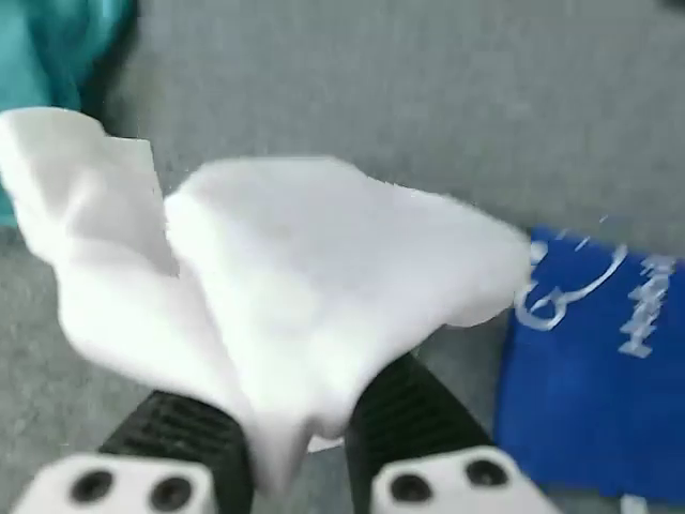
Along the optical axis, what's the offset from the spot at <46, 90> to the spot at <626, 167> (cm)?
7 cm

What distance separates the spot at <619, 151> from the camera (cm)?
34 cm

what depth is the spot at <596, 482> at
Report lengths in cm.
29 cm

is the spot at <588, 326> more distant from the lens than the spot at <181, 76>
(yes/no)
no

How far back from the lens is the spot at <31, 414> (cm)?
32 cm

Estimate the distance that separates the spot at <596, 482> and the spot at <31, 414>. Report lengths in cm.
36 cm

